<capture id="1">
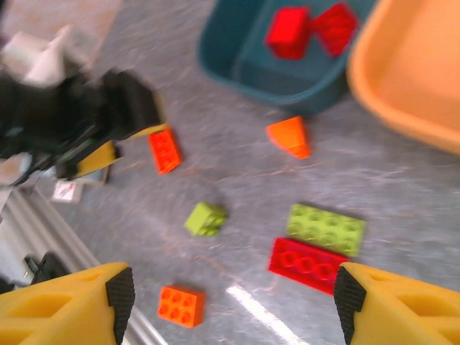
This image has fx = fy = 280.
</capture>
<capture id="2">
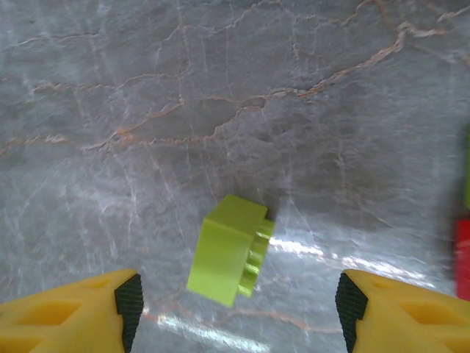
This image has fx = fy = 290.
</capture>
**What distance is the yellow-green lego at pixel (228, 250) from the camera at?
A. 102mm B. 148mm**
A.

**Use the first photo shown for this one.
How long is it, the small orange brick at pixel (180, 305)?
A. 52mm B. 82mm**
A.

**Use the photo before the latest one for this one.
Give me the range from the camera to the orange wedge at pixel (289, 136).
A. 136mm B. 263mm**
B.

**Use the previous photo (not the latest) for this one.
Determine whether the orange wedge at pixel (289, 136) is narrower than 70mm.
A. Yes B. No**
A.

